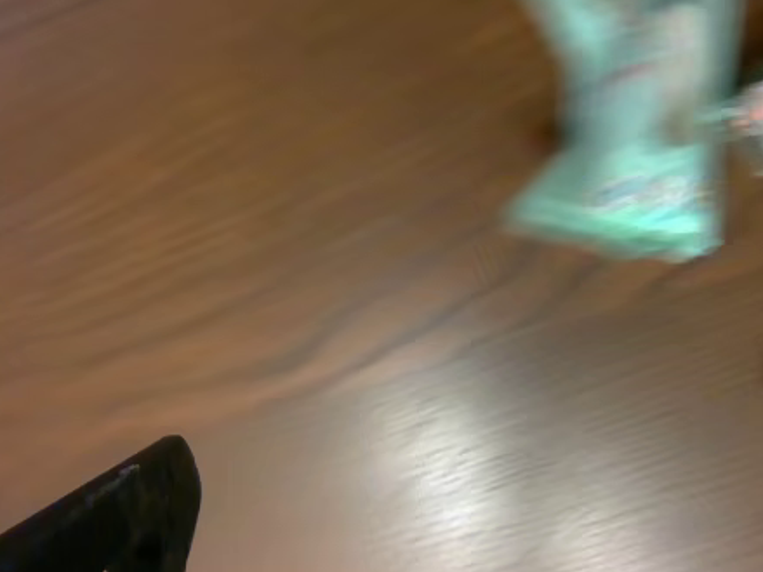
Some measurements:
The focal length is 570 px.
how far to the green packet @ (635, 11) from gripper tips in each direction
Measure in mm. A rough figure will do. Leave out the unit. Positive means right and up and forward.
(+58, +70, +143)
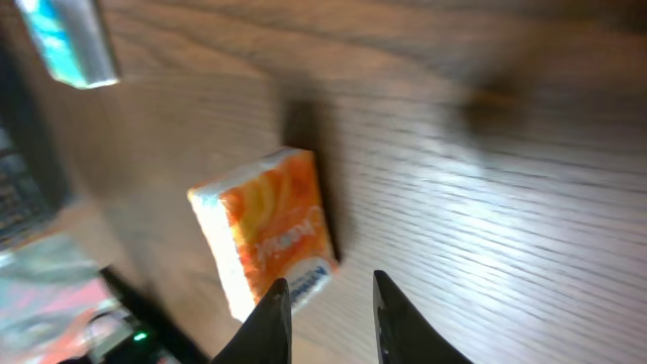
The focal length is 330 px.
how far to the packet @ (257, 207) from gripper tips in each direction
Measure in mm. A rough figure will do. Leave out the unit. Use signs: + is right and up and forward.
(-25, +7, +43)
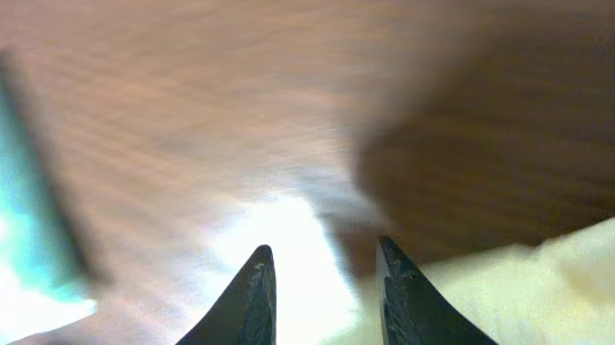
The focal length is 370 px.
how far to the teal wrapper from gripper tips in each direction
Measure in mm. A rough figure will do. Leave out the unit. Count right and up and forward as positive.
(-117, -44, +36)
